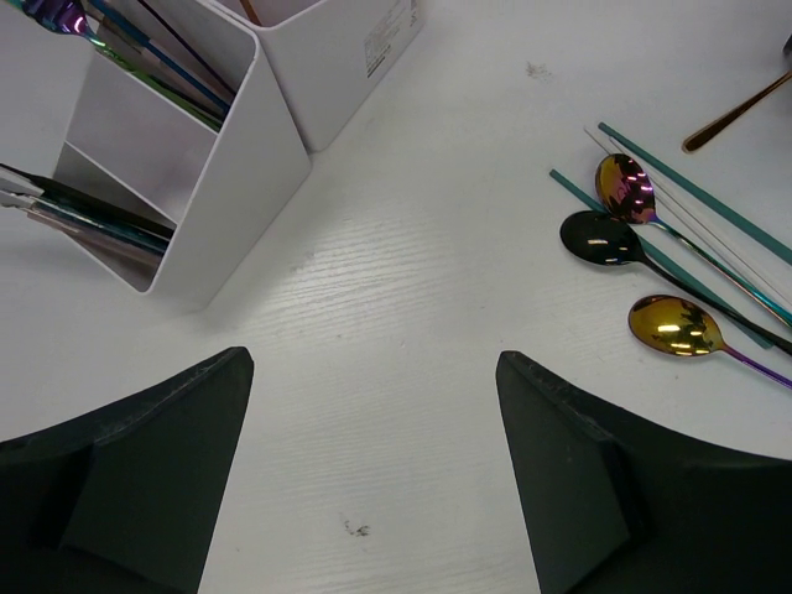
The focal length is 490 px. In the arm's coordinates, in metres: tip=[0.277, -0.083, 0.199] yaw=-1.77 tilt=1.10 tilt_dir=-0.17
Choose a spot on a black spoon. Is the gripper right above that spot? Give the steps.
Black spoon: pixel (598, 238)
Spot straight below the gripper: (395, 388)
Error right in the picture: about 0.138 m
Error up in the picture: about 0.100 m
Picture right, in the arm's axes = (cos(yaw), sin(yaw)) = (cos(-1.77), sin(-1.77)) = (-0.198, -0.980)
Picture up, in the arm's axes = (-sin(yaw), cos(yaw)) = (0.980, -0.198)
Move = error right * picture right + error up * picture up = 0.138 * (-0.198, -0.980) + 0.100 * (0.980, -0.198) = (0.071, -0.155) m
Goal = tip + move = (0.277, -0.083) + (0.071, -0.155) = (0.348, -0.238) m
Length of the move = sqrt(0.071^2 + (-0.155)^2) = 0.170 m
Lined up (within 0.02 m)? 0.170 >= 0.02, so no
